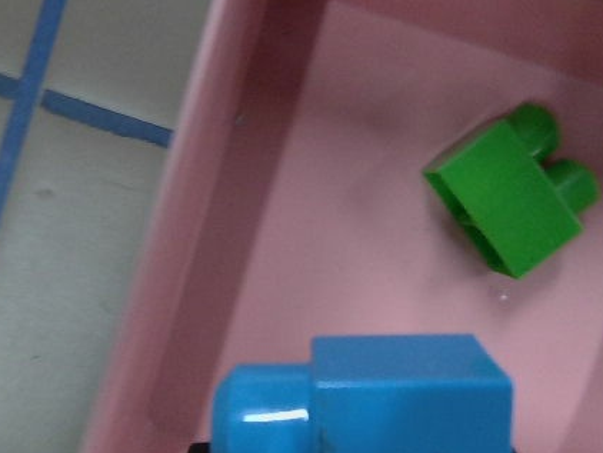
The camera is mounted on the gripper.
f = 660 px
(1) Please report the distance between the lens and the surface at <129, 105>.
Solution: ~31.4 cm
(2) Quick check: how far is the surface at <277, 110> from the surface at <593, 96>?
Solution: ~15.5 cm
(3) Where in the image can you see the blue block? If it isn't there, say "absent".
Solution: <382, 449>
